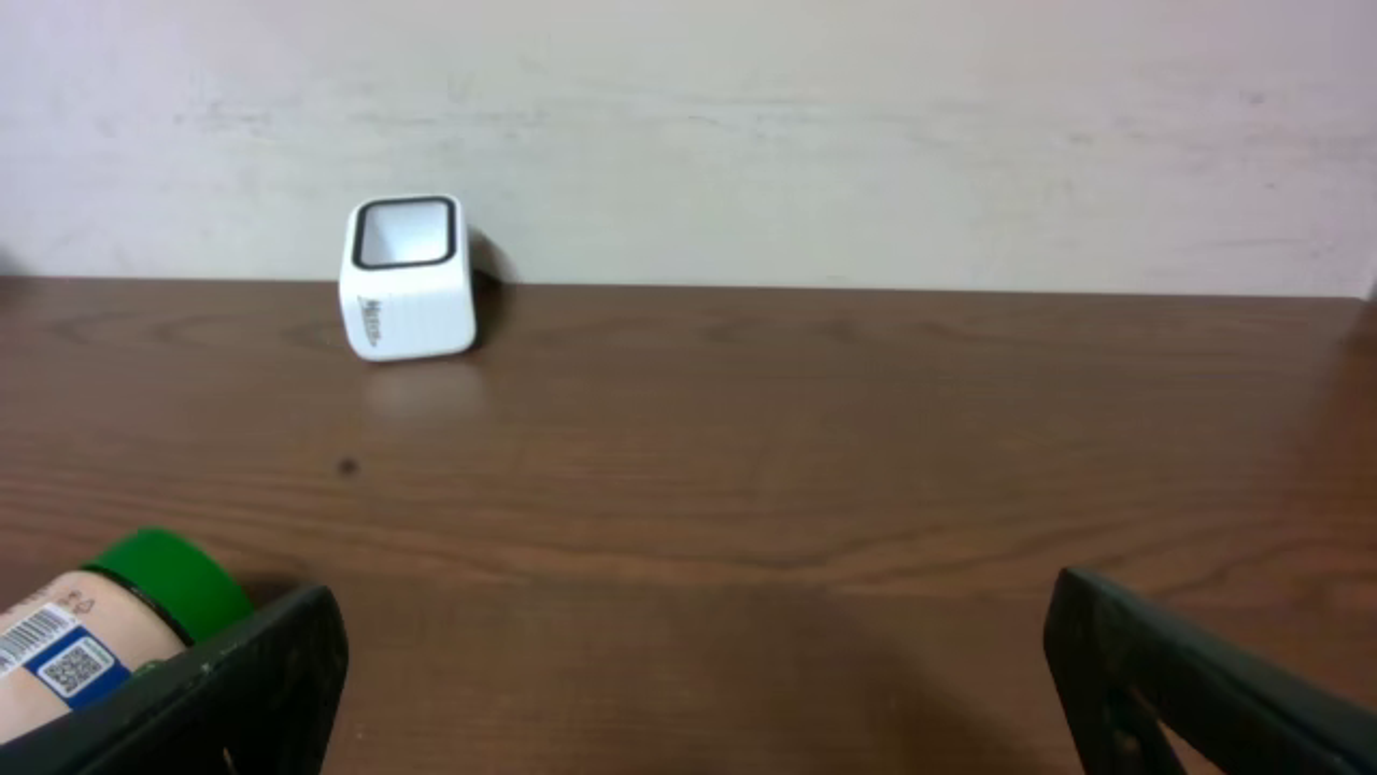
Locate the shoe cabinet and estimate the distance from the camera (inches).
can't see any shoe cabinet
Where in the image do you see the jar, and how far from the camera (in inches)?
x=106, y=614, 9 inches
